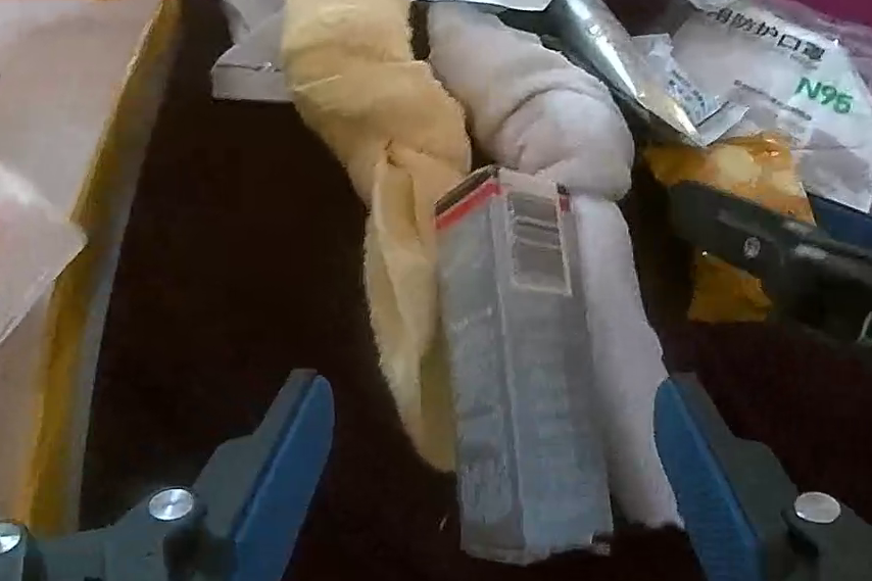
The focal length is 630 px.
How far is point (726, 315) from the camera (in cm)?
19.2
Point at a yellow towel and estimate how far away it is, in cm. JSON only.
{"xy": [375, 103], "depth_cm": 17.7}
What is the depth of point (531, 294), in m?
0.147
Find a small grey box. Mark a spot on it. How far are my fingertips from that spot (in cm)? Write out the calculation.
Where the fingertips would meet: at (491, 377), depth ≈ 13.1 cm
Small grey box: at (533, 494), depth ≈ 12.5 cm
Ahead = object depth - fingertip depth = 12.5 - 13.1 = -0.6 cm
Right of the fingertips ≈ 0.9 cm
Down from the fingertips ≈ 2.5 cm
Distance = √(ahead² + right² + down²) = √((-0.6)² + 0.9² + 2.5²) = 2.7 cm
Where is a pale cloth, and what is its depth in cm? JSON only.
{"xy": [539, 116], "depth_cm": 18.8}
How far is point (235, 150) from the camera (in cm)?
20.3
